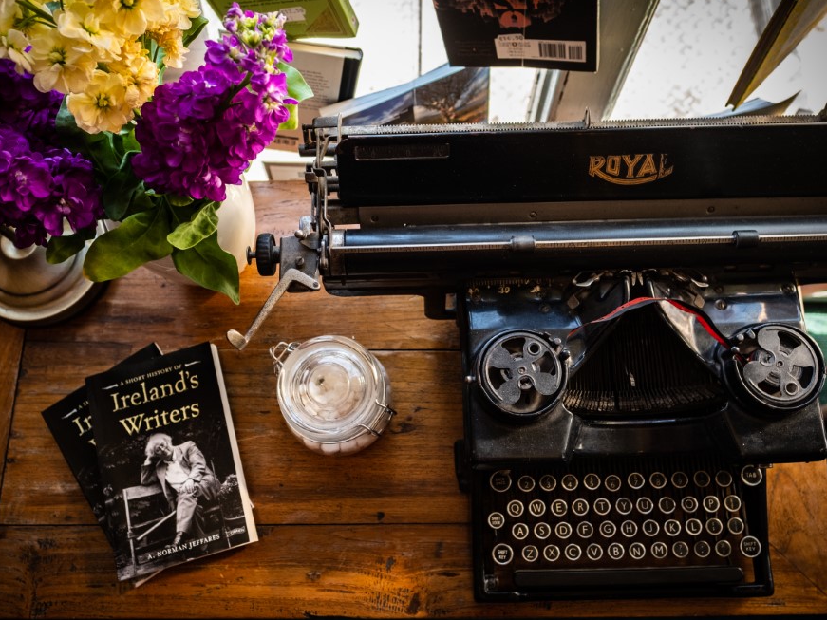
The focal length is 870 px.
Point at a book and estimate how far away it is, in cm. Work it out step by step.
Position in the image: (170, 460)
Opposite edges: (159, 358), (178, 563)
Apparent span = sqrt((178 - 159)^2 + (563 - 358)^2) = 206 px
True span: about 19.0 cm
Distance from the camera = focal length * true span / apparent span = 870 * 19.0 / 206 = 80.2 cm
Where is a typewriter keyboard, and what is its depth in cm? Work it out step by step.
Position in the image: (620, 526)
Opposite edges: (476, 533), (765, 522)
Apparent span = sqrt((765 - 476)^2 + (533 - 522)^2) = 289 px
True span: about 24.6 cm
Distance from the camera = focal length * true span / apparent span = 870 * 24.6 / 289 = 74.1 cm
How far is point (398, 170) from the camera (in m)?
0.685
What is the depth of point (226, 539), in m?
0.788
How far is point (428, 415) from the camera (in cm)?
82.8
